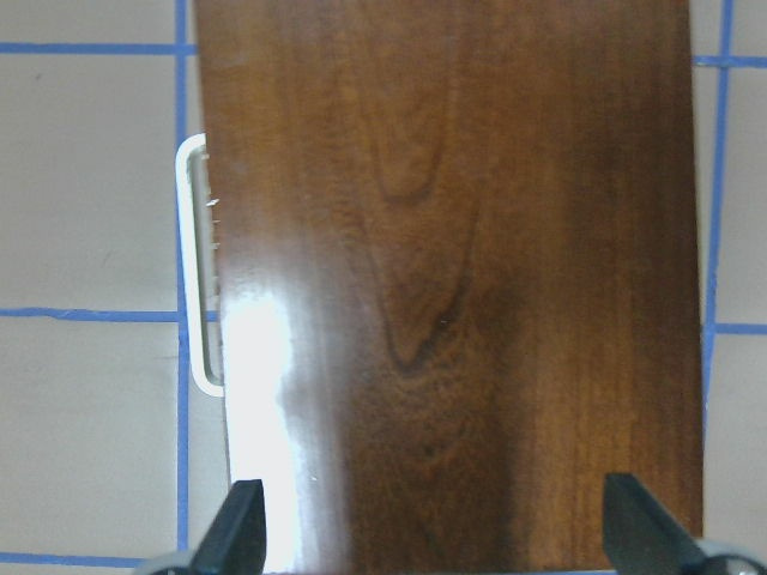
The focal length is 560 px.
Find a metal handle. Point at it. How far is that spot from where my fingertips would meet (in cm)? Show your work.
Where the fingertips would meet: pixel (429, 488), depth ≈ 16.0 cm
Metal handle: pixel (193, 149), depth ≈ 37.7 cm
Forward = object depth - fingertip depth = 37.7 - 16.0 = 21.7 cm
Right of the fingertips ≈ -14.3 cm
Down from the fingertips ≈ -15.3 cm
Total distance = √(forward² + right² + down²) = √(21.7² + (-14.3)² + (-15.3)²) = 30.2 cm
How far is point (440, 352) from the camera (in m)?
0.306
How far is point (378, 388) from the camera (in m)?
0.306
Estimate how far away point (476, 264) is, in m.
0.303
